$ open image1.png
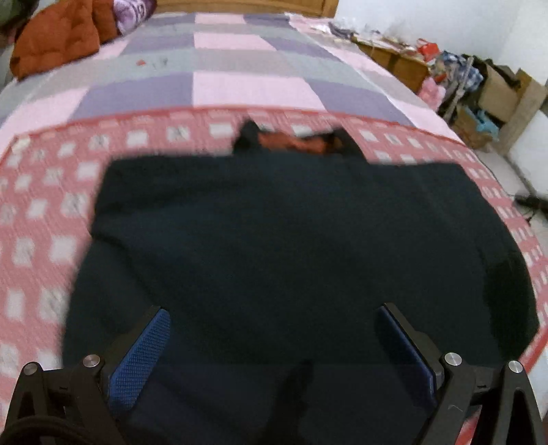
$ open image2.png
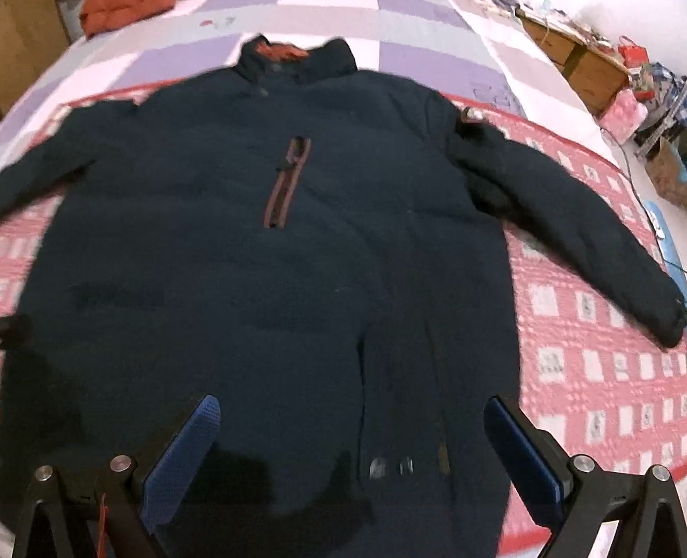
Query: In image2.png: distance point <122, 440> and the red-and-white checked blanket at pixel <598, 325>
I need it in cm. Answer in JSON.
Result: {"estimate_cm": 55.4}
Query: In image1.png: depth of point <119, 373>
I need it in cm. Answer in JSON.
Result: {"estimate_cm": 5.0}
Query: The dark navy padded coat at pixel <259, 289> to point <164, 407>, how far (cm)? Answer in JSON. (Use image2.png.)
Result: {"estimate_cm": 13.9}
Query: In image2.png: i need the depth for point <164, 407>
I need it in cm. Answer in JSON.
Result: {"estimate_cm": 22.8}
